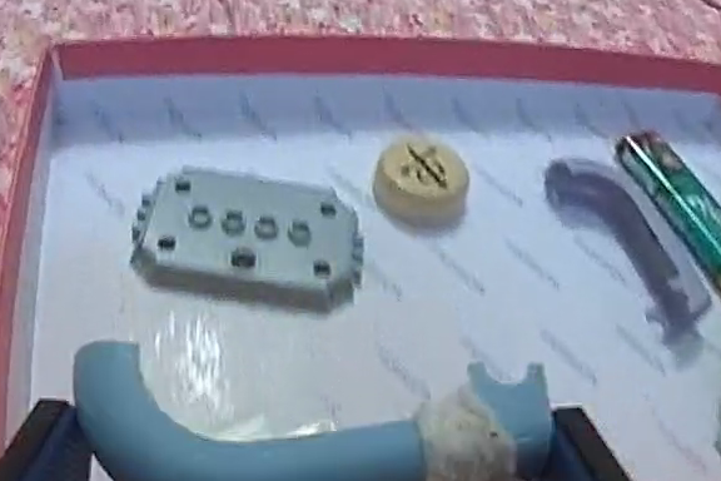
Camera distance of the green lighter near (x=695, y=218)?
25.3 cm
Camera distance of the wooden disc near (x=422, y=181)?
24.4 cm
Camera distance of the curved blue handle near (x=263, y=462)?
10.2 cm
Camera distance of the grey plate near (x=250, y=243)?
22.5 cm
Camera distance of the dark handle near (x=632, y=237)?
24.9 cm
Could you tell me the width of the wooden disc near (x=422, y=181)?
3.1 cm
